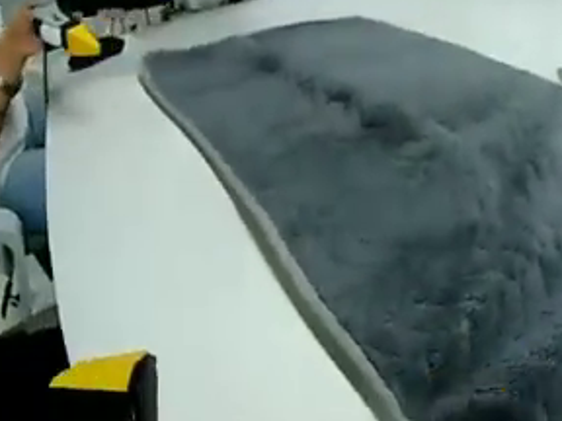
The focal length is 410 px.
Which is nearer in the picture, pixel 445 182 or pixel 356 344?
pixel 356 344

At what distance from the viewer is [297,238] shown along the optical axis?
213 mm

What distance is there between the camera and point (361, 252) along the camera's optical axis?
0.658 ft

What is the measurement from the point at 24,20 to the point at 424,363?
548mm

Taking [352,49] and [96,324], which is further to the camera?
[352,49]

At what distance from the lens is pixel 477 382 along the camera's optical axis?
13.5 centimetres

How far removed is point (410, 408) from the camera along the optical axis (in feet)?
0.442

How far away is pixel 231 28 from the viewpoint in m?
0.614

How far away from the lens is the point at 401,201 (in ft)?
0.739

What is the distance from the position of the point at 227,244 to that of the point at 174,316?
0.175 ft

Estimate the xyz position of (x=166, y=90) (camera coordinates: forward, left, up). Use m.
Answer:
(0.408, 0.122, 0.122)

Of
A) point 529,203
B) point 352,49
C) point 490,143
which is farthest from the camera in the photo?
point 352,49

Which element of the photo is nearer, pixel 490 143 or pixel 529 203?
pixel 529 203

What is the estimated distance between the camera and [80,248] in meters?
0.238

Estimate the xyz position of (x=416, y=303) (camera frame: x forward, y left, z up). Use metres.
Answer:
(0.171, -0.058, -0.041)

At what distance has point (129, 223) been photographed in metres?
0.253

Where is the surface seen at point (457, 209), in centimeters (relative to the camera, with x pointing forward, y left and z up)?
(21.2, -9.6, 0.0)

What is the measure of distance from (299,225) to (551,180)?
159 millimetres

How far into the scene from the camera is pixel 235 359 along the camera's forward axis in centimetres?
17.0

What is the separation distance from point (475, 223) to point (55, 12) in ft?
1.610

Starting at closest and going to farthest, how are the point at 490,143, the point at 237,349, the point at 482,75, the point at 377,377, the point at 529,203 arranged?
the point at 377,377 → the point at 237,349 → the point at 529,203 → the point at 490,143 → the point at 482,75

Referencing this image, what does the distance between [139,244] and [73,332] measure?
68 millimetres

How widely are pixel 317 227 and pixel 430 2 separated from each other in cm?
63.4
